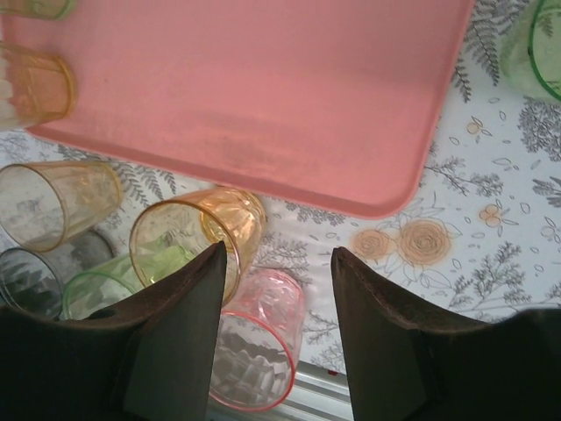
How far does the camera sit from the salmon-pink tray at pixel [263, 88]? 0.271 meters
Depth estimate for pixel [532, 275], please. 0.261 meters
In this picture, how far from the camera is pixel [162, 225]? 0.254 meters
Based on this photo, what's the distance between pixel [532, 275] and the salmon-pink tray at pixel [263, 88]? 0.253 meters
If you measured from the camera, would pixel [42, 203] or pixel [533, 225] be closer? pixel [533, 225]
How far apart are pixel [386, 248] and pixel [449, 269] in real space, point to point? 0.052 meters
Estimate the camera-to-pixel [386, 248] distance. 0.284 meters
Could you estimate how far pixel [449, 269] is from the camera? 0.276 meters
